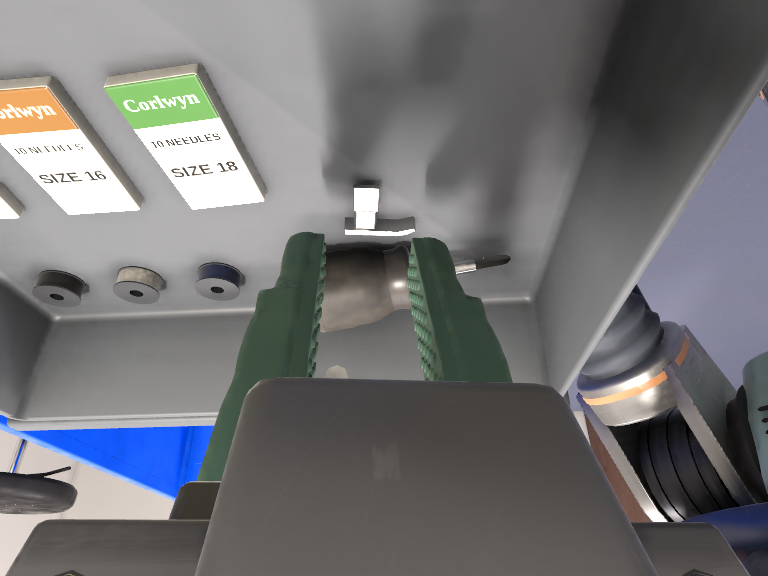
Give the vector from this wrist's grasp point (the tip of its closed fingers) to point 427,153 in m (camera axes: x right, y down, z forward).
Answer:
(0.021, -0.039, 0.021)

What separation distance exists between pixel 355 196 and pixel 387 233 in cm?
2.5

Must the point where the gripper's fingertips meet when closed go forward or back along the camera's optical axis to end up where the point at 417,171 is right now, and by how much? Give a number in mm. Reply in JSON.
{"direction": "forward", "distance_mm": 29}

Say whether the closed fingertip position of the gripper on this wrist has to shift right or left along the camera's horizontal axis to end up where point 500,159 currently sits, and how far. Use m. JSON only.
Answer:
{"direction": "right", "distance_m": 0.048}

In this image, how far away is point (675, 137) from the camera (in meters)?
0.124

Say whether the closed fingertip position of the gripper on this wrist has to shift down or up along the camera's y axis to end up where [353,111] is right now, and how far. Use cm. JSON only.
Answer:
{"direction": "up", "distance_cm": 4.9}

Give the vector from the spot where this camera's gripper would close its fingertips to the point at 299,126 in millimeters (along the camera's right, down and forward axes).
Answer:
(-23, -45, 10)

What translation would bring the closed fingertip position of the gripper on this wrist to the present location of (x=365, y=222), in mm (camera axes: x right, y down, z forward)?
(-2, -17, 45)

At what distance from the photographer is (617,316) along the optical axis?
0.543 m

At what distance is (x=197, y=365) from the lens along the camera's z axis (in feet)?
0.893

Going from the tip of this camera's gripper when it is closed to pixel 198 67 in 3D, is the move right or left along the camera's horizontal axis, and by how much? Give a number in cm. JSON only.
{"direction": "left", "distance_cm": 5.0}

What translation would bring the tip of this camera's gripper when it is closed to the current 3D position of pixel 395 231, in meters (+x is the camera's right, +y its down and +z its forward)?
(0.010, -0.014, 0.049)

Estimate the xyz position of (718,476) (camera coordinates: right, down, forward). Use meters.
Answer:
(0.332, 0.187, 0.522)

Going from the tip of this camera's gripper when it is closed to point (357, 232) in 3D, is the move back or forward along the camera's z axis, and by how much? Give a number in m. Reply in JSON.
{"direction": "forward", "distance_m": 0.049}

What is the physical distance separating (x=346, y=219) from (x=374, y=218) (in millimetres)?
14

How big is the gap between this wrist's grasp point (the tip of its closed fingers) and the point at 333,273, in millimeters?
57

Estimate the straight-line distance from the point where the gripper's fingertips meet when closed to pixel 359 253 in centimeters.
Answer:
6.1

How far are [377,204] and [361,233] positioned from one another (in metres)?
0.018

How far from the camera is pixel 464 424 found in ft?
0.150

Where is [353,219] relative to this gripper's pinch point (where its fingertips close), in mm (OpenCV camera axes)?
(-7, -19, 51)
